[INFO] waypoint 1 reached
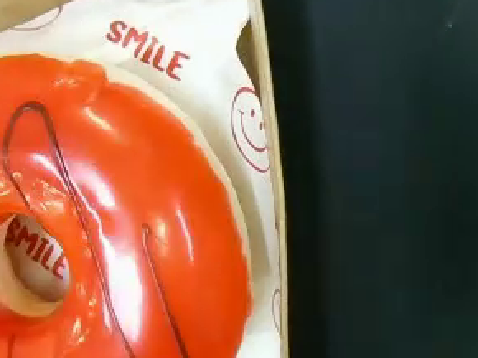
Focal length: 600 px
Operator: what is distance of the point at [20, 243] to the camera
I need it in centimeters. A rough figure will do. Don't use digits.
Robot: thirteen centimetres
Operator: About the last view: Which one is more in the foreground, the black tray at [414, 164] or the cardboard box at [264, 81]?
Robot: the cardboard box
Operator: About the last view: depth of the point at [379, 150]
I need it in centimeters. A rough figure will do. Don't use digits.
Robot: thirteen centimetres
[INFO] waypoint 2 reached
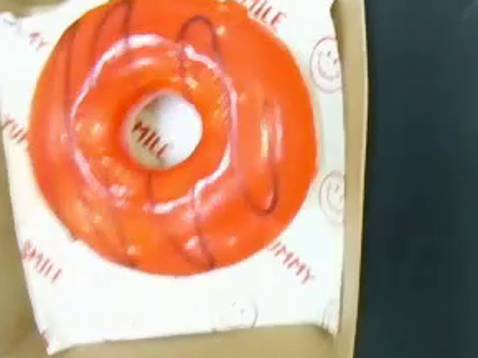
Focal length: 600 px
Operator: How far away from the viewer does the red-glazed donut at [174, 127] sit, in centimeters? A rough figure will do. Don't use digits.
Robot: nineteen centimetres
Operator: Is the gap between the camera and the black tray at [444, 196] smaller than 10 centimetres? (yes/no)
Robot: no
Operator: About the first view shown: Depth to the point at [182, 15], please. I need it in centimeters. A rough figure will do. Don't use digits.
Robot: twelve centimetres
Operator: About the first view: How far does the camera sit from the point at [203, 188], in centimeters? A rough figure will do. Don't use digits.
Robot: eleven centimetres
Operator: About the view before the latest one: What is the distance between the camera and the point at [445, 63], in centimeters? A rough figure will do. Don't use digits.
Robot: thirteen centimetres
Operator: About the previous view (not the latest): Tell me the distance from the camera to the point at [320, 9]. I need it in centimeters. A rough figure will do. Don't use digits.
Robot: thirteen centimetres
